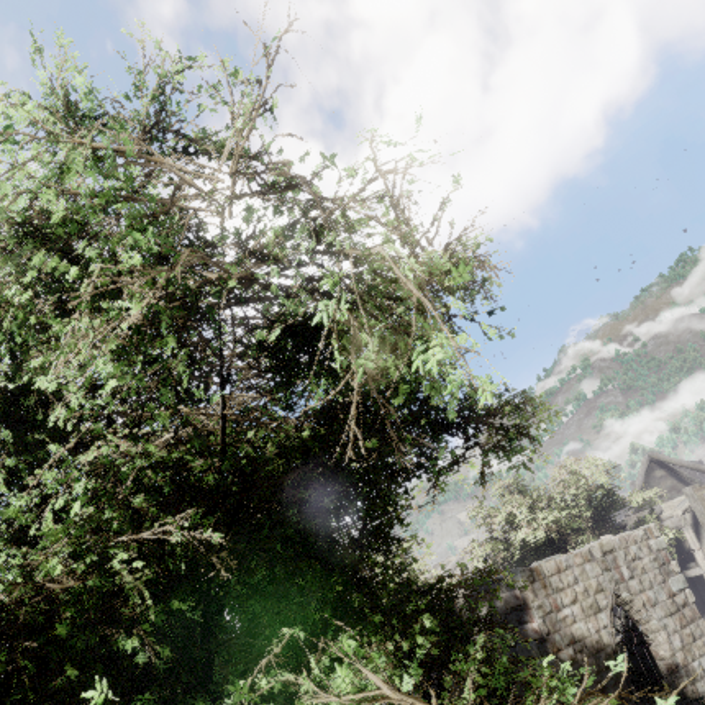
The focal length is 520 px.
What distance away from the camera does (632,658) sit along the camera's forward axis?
1587 centimetres

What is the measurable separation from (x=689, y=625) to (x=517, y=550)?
384 inches

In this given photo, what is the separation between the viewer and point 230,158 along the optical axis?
5.10 metres

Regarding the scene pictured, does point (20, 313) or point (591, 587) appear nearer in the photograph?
point (20, 313)

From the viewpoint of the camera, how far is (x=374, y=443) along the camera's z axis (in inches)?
204

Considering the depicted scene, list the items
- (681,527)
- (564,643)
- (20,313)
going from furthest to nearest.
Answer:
(681,527), (564,643), (20,313)

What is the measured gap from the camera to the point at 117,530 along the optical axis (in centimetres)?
444

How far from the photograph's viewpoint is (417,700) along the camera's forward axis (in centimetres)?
198

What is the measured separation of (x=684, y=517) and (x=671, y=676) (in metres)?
12.4

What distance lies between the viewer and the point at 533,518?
22735mm

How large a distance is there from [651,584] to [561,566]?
10.8ft

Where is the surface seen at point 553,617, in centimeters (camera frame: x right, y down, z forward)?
(506, 671, 1249)

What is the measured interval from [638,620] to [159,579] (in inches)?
582

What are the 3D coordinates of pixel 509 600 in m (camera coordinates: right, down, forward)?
(4.08, 6.52, 12.98)

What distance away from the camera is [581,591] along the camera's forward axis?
1329cm

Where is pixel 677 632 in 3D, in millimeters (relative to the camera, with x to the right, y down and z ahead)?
(9129, 7873, 13836)

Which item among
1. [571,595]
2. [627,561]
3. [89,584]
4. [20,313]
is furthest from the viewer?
[627,561]

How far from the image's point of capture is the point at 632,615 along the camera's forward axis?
13.7 meters

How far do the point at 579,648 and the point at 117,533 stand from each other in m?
12.7

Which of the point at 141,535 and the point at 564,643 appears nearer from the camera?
the point at 141,535

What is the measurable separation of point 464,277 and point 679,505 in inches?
1060

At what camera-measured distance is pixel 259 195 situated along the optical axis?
9.48 ft

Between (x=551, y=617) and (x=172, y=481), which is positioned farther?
(x=551, y=617)
